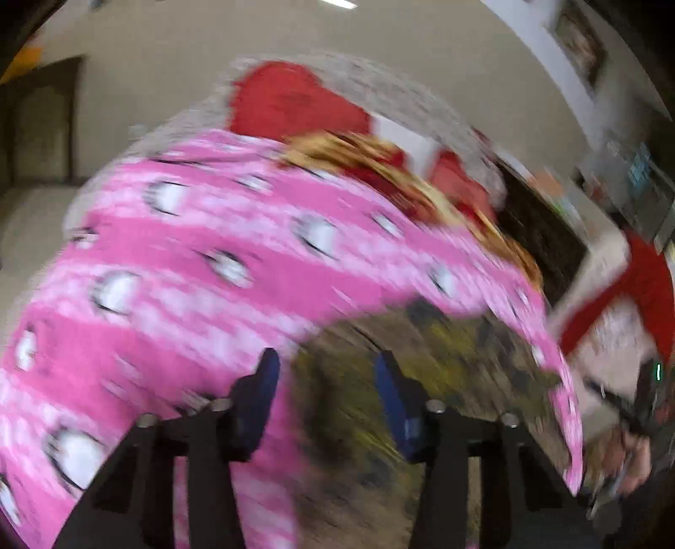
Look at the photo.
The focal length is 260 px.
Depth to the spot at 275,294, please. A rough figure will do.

24 cm

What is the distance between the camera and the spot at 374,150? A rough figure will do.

41 cm

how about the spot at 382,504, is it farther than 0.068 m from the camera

yes

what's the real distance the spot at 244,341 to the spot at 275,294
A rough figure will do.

6 cm

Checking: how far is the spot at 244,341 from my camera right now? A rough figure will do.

20 cm

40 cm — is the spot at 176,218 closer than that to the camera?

yes

